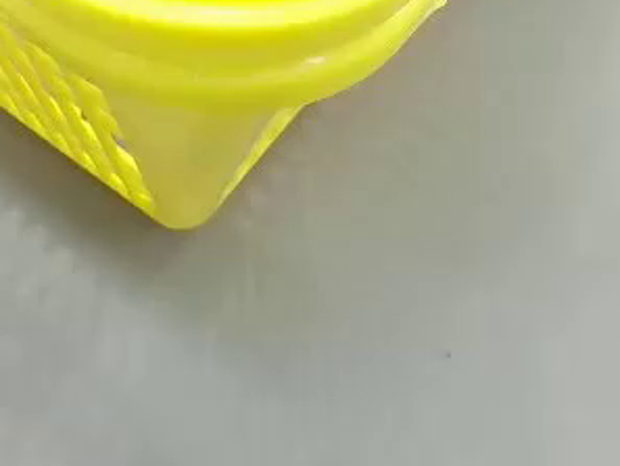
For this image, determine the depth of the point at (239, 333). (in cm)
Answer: Roughly 25.6 cm
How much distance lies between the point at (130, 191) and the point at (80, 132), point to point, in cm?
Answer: Roughly 3.1 cm
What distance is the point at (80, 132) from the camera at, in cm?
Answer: Roughly 20.4 cm
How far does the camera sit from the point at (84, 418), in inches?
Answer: Roughly 9.4 in
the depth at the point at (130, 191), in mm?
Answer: Roughly 229 mm
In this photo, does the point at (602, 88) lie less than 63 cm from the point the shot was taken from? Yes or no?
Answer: Yes
